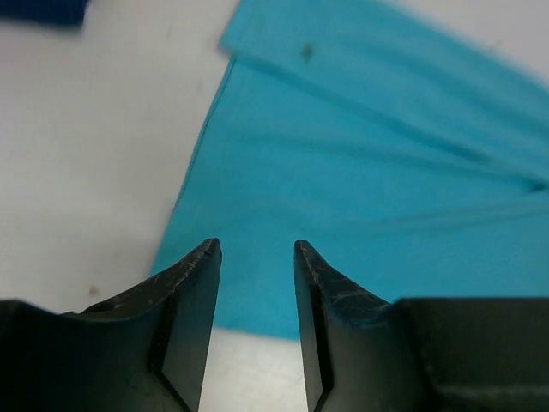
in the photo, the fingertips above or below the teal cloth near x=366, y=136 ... below
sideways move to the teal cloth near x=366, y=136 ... right 3.5in
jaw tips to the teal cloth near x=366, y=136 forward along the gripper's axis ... 5.8in
